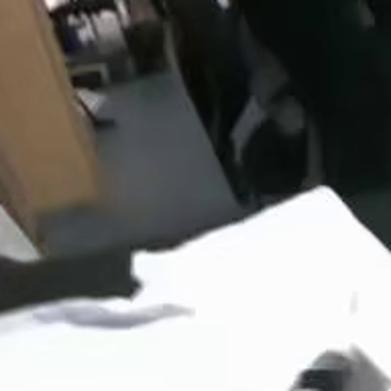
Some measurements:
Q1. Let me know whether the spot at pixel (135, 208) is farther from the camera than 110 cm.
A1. Yes

